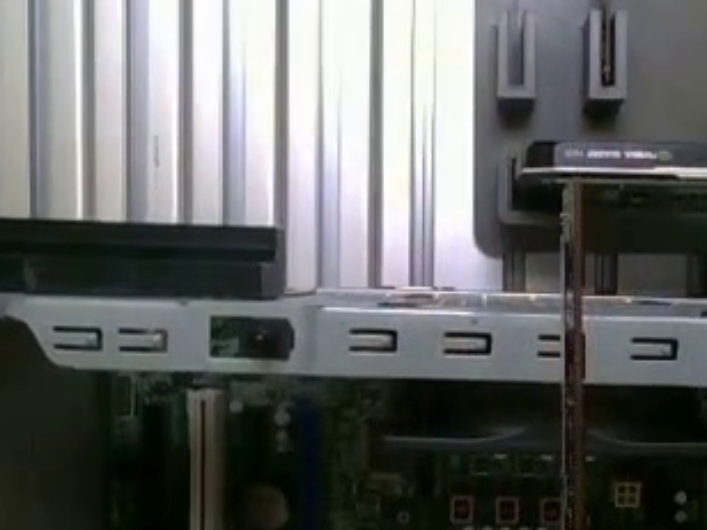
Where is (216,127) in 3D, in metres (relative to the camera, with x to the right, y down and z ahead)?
(-0.054, -0.056, 0.394)

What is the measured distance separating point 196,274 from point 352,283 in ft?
0.495

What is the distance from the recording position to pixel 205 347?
22.0cm

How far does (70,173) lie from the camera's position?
401mm

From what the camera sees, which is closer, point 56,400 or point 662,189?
point 662,189

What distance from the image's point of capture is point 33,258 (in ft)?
0.818

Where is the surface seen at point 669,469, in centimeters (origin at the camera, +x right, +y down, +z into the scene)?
(12.9, 8.4, 35.3)

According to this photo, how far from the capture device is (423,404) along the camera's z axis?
0.234 meters

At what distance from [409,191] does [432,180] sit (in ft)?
0.035

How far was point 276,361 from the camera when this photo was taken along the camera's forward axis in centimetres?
21.8

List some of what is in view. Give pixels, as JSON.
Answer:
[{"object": "ram", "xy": [572, 370]}]

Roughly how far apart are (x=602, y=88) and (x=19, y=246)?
21.5cm

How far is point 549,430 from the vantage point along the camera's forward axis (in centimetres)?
22.3

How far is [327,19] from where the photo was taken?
1.277 ft

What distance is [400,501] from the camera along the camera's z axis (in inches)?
14.57

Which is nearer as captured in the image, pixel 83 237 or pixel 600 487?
pixel 83 237

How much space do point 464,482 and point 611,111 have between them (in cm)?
16.4
